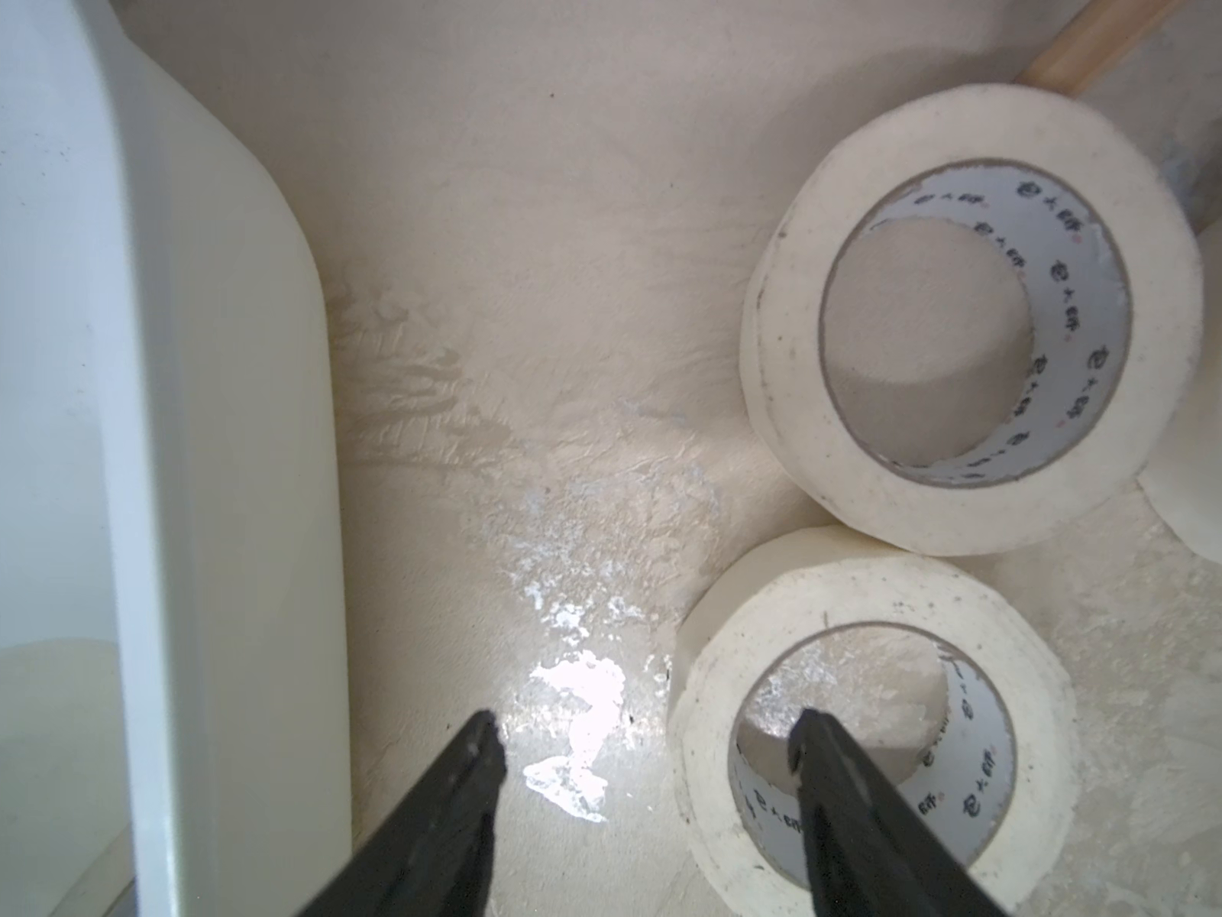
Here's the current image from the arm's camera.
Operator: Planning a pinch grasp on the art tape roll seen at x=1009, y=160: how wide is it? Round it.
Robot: ~0.11 m.
